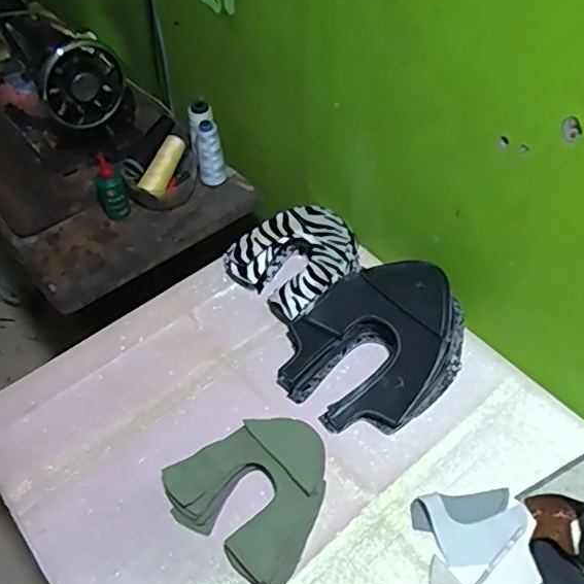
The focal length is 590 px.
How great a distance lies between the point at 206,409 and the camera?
0.77 meters

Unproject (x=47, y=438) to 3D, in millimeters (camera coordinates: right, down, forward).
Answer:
(-314, 188, 739)

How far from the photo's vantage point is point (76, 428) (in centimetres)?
74.5

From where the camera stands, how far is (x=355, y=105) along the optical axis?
2.634 feet

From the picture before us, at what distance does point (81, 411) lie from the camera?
2.494 feet

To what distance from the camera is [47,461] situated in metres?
0.72

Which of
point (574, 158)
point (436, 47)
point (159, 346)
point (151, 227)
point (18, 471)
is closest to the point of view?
point (574, 158)

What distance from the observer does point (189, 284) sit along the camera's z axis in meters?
0.89

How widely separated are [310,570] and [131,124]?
0.85 m

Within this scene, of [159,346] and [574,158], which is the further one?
[159,346]

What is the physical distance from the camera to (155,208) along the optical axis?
99.5 cm

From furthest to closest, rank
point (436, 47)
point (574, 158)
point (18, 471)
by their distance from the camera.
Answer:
point (18, 471) → point (436, 47) → point (574, 158)

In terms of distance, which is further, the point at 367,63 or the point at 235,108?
the point at 235,108

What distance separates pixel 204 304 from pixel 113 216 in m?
0.27

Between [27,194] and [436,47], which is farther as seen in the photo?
[27,194]

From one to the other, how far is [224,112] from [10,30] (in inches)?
16.97

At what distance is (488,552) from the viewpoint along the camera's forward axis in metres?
0.63

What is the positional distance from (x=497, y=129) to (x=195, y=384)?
0.48m

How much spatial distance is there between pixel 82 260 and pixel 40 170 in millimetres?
222

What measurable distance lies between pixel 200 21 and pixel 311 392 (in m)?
0.69

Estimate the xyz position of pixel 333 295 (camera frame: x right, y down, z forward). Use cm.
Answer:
(5.6, 0.5, 80.3)

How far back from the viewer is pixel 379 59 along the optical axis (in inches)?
28.51

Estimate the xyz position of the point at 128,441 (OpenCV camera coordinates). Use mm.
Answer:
(-211, 192, 742)
